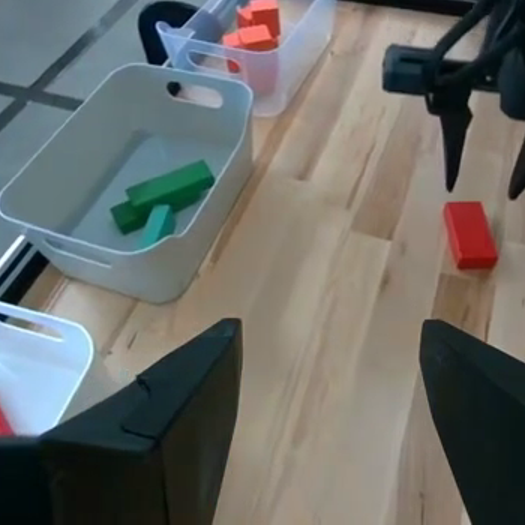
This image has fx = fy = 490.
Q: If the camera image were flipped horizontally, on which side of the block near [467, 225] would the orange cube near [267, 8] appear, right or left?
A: Right
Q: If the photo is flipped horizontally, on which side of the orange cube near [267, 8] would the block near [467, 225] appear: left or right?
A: Left
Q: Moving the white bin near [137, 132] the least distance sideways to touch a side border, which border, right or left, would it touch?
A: Left
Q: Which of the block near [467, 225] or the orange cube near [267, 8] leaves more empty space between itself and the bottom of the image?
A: The orange cube
